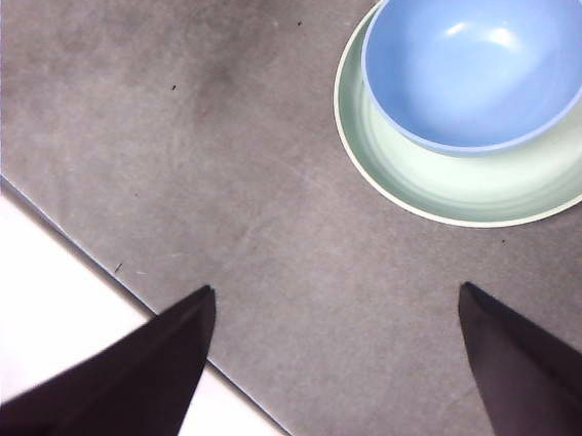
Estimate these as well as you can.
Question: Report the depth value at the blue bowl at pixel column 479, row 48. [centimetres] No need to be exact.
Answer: 35 centimeters.

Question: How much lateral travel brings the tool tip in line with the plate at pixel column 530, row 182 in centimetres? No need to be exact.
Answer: Right by 13 centimeters.

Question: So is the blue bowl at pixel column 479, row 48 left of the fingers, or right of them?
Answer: Right.

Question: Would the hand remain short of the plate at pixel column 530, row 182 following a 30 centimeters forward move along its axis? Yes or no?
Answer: No.

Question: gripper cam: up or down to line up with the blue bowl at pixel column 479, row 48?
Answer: Up.

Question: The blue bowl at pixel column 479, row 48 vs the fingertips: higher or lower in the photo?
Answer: Higher.

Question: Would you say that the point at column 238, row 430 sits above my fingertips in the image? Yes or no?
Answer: No.

